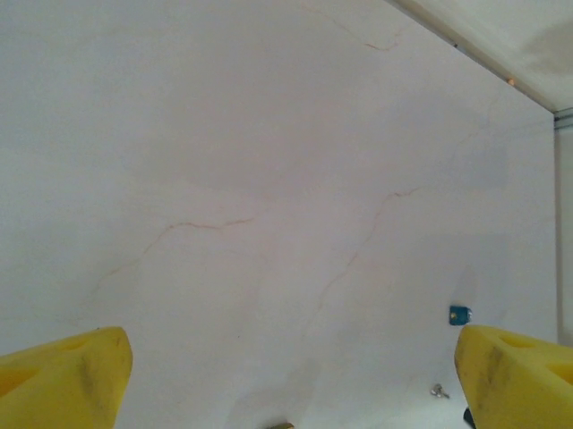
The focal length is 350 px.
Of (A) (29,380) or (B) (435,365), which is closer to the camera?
(A) (29,380)

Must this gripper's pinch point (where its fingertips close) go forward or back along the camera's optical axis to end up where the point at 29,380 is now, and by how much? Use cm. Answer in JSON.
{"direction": "back", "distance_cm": 2.8}

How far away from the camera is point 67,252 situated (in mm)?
223

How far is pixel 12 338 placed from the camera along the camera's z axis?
0.672ft

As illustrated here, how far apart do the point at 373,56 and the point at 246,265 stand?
0.276 m

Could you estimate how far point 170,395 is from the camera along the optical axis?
25.2cm

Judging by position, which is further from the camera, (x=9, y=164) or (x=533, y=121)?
(x=533, y=121)

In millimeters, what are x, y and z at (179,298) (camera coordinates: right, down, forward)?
(-80, 63, 260)

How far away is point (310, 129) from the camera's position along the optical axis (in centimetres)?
33.8

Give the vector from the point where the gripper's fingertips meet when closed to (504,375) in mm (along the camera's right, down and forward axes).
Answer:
(45, 0, -19)

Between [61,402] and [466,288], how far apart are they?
500 mm

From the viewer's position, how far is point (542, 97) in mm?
643

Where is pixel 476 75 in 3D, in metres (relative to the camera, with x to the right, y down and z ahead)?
(0.282, -0.206, 0.519)

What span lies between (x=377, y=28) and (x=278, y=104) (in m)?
0.179

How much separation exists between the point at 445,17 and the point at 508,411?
0.525 m

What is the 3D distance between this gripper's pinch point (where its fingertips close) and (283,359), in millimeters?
232

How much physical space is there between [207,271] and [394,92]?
0.981 ft

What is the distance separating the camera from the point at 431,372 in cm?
41.9

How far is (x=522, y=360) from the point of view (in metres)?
0.070

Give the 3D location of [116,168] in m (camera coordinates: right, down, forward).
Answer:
(-0.117, -0.031, 0.242)

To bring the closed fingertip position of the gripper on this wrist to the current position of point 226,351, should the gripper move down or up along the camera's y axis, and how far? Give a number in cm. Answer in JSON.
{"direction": "down", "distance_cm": 7.5}

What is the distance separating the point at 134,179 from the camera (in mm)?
248

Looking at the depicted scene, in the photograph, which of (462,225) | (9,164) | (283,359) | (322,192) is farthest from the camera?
(462,225)

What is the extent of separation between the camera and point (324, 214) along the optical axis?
34.2cm

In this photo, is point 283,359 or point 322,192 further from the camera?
point 322,192

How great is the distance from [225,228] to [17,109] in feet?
0.508

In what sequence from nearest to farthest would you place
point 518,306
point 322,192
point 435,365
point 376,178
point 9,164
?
point 9,164
point 322,192
point 376,178
point 435,365
point 518,306
